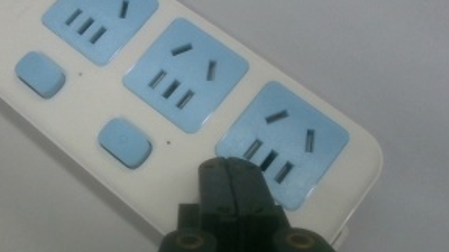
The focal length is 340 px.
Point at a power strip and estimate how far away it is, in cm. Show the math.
Position in the image: (139, 87)
Edge pixels: (102, 183), (213, 25)
Size in the image = √((213 − 102)² + (183 − 25)²) = 193 px
True size ≈ 6.9 cm
Distance from the camera = focal length × true size / size in the image = 340 × 6.9 / 193 = 12.2 cm
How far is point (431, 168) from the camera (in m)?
0.138
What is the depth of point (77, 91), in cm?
12.1
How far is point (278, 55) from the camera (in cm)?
15.1
